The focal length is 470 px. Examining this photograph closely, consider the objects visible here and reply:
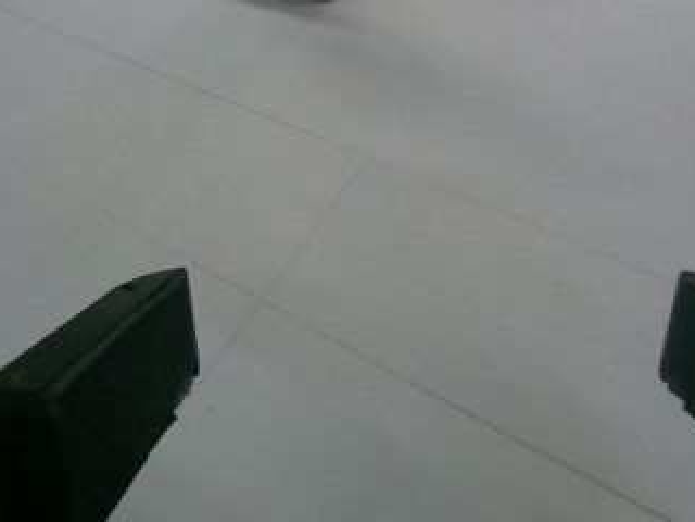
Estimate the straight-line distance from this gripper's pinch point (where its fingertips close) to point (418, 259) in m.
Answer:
0.104

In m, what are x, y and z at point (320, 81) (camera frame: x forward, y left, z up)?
(0.278, 0.015, 0.105)

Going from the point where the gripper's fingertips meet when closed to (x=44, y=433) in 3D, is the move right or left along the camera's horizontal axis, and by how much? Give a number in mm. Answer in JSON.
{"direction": "left", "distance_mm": 54}

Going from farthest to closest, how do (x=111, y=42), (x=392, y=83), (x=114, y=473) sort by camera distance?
1. (x=111, y=42)
2. (x=392, y=83)
3. (x=114, y=473)

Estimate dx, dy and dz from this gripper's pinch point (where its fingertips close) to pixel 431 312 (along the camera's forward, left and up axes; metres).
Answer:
(0.089, -0.019, -0.015)

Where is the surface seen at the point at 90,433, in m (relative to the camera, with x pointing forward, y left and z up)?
(0.064, 0.034, -0.023)

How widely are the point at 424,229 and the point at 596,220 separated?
0.081m

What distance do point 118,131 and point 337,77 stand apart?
127 millimetres

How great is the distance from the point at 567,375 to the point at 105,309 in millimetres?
168

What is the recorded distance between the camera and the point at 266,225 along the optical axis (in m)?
0.232

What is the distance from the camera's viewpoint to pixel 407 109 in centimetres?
26.0

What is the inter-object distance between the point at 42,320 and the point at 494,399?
197 millimetres

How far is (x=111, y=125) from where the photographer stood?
0.276 metres

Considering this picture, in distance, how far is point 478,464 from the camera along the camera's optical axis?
17.0 centimetres

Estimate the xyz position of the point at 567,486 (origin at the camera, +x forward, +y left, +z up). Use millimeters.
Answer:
(163, -79, -81)

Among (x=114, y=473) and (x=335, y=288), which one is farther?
(x=335, y=288)

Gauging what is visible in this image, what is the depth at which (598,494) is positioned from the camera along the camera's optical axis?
6.31 inches

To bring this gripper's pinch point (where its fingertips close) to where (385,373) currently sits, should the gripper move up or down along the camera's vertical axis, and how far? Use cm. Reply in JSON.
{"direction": "down", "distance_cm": 3.9}

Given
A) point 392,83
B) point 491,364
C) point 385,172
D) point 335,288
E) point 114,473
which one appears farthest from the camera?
point 392,83

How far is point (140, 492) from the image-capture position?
0.178 metres

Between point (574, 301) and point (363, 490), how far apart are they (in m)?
0.115

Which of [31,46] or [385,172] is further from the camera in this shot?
[31,46]

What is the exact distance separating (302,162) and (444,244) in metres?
0.087

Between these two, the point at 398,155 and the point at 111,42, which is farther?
the point at 111,42

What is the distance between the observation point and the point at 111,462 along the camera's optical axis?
69mm

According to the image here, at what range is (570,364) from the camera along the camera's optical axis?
0.601 ft

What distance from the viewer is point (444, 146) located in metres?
0.244
